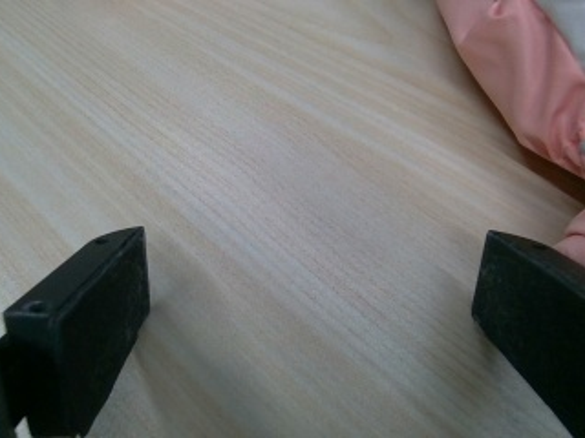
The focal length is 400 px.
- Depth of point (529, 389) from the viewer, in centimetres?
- ~9.5 centimetres.
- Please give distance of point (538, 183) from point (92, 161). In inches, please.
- ~5.4 inches.
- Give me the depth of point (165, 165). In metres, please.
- ~0.121 metres.
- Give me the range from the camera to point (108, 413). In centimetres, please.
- ~8.8 centimetres.
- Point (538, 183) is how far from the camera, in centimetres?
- ~12.4 centimetres.
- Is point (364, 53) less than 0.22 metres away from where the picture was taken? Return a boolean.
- True
